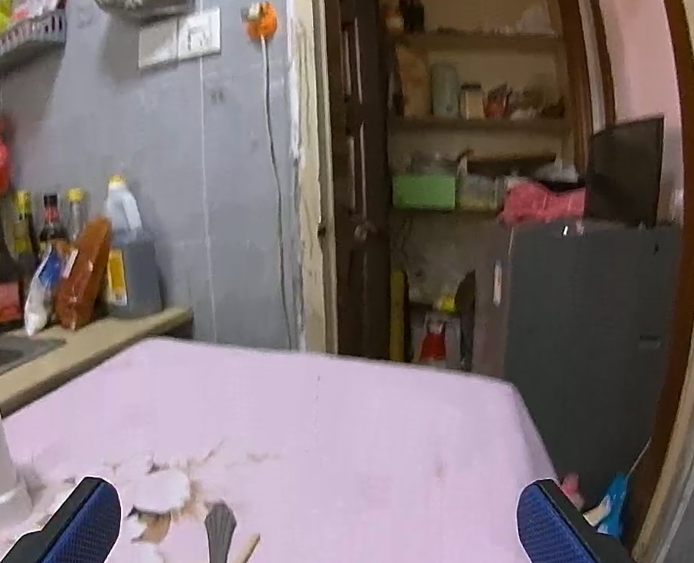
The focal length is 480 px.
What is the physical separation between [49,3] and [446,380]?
3.457 ft

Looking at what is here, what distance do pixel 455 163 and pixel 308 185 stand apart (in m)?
1.261

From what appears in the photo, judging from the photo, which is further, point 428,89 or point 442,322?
point 428,89

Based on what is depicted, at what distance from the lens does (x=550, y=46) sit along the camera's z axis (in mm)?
1734

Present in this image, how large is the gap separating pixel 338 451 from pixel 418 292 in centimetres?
174.6

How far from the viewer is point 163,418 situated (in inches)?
15.34

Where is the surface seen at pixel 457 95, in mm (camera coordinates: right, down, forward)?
(475, -801, 1885)

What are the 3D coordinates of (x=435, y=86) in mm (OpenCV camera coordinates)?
(384, -845, 1901)

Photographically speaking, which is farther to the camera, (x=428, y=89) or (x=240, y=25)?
(x=428, y=89)

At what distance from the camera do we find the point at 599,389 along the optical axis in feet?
3.452

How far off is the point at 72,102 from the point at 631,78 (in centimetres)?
161.7

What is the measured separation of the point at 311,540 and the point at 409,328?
170.8cm

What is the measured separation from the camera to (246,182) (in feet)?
2.563

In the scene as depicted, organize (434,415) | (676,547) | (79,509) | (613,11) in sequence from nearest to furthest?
(79,509)
(434,415)
(676,547)
(613,11)

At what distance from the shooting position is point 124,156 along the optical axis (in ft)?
2.684

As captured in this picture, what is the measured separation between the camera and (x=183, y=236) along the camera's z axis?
0.819 meters

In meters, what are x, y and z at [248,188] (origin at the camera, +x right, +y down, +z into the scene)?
(-0.163, -0.160, 0.783)

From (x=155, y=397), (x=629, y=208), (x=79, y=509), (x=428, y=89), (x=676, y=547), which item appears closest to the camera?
(x=79, y=509)

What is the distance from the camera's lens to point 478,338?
4.786ft

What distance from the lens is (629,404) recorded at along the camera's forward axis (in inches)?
41.01

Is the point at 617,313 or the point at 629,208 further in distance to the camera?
the point at 629,208

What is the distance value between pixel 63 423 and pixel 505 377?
0.973 metres

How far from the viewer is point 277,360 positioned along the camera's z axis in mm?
531
